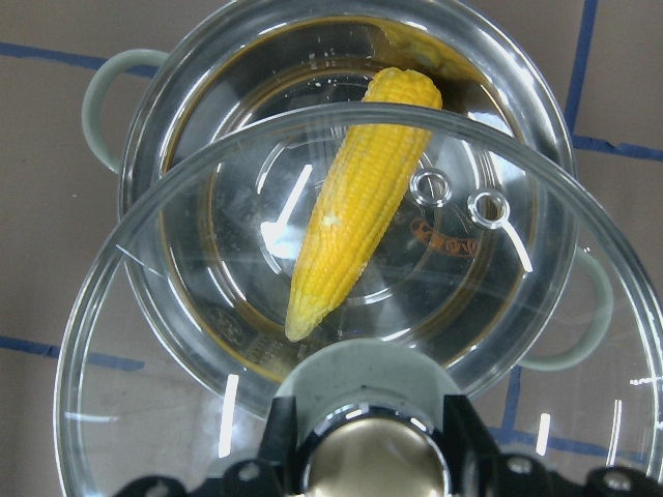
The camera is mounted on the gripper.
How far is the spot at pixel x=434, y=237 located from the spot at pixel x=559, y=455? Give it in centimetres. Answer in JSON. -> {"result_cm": 24.4}
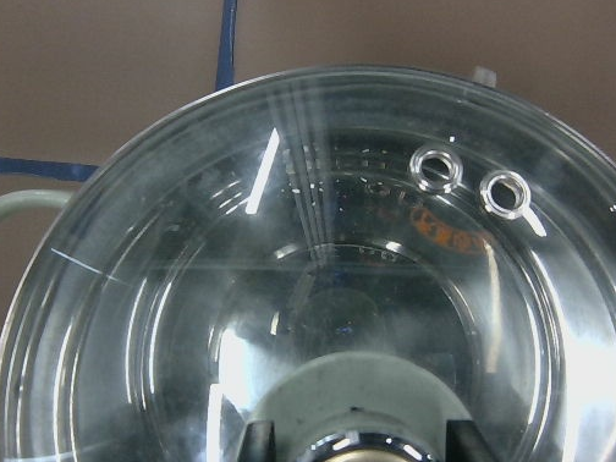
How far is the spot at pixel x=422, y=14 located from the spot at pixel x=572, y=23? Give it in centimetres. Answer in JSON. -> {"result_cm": 8.5}
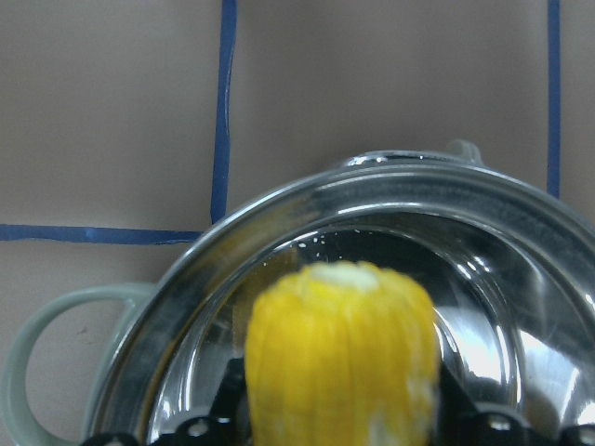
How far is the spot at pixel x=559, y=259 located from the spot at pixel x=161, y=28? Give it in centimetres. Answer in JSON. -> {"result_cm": 26.7}
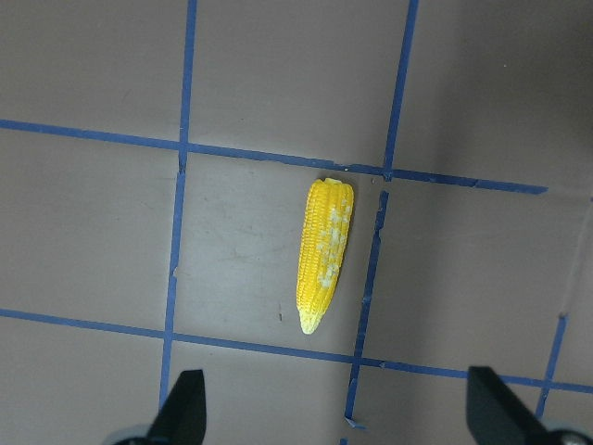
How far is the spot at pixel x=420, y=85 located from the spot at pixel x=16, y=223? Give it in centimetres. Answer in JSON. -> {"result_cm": 50.8}
